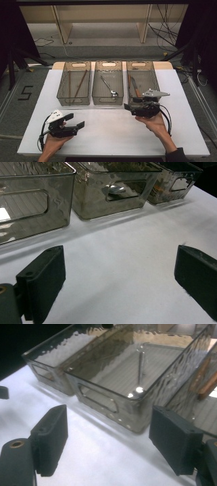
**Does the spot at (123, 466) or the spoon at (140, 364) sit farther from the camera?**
The spoon at (140, 364).

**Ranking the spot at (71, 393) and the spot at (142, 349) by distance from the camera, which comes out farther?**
The spot at (142, 349).

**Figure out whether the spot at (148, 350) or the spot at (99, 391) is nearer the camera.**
The spot at (99, 391).

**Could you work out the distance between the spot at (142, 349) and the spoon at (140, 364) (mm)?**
68 millimeters.

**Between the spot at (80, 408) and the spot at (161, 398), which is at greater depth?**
The spot at (80, 408).

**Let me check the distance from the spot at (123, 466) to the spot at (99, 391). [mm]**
108 millimeters.

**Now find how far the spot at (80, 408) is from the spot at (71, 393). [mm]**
50 millimeters.

